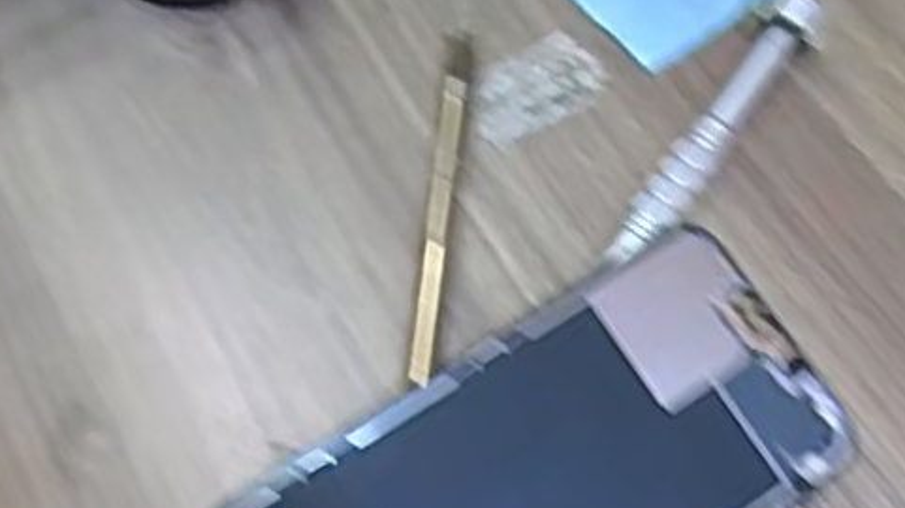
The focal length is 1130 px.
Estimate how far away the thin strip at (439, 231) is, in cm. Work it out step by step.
Edges: (462, 33), (417, 387)
Real size ≈ 9.1 cm
Size in the image = sqrt((462 - 417)^2 + (387 - 33)^2) = 357 px
Depth = focal length * real size / size in the image = 1130 * 9.1 / 357 = 28.8 cm
